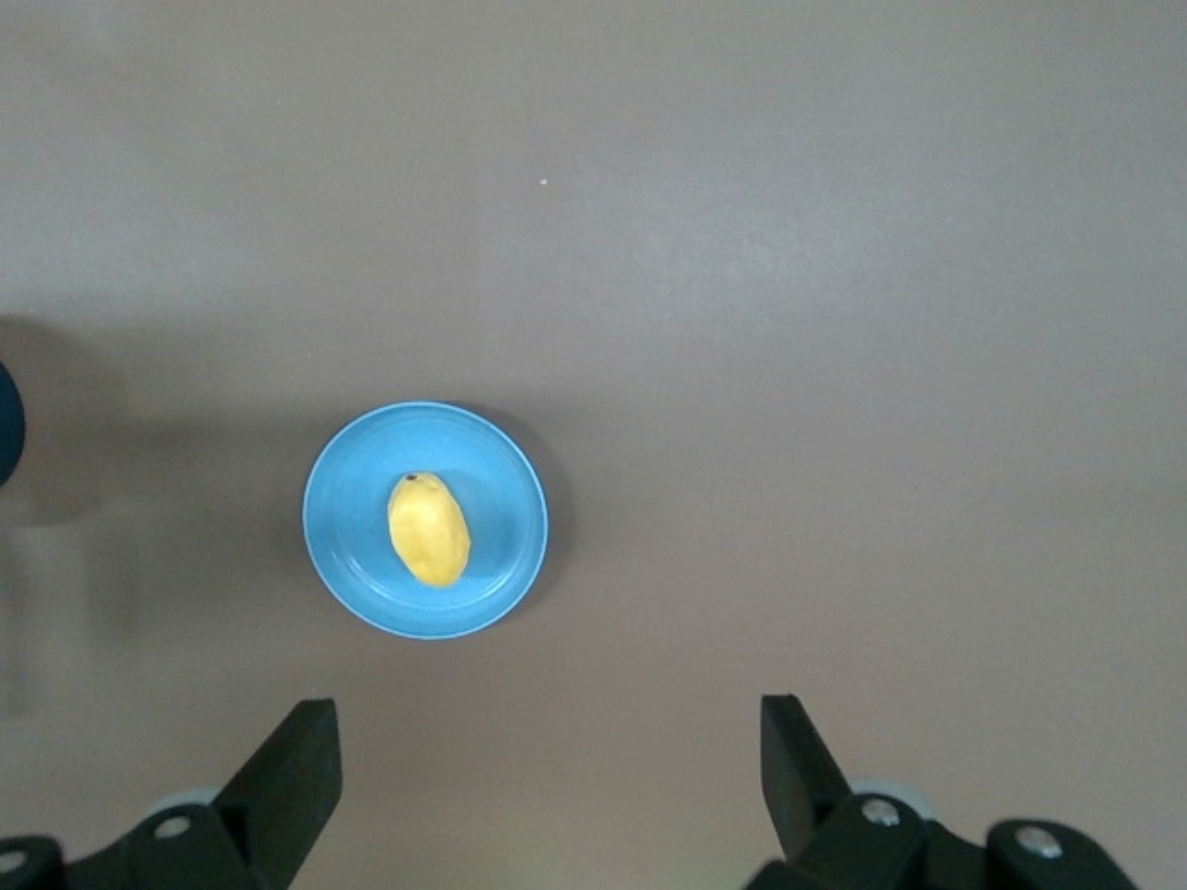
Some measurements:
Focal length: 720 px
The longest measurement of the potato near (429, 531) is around nine centimetres.
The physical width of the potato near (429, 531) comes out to six centimetres.
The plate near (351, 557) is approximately twenty centimetres in width.
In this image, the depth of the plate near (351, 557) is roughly fifty-nine centimetres.
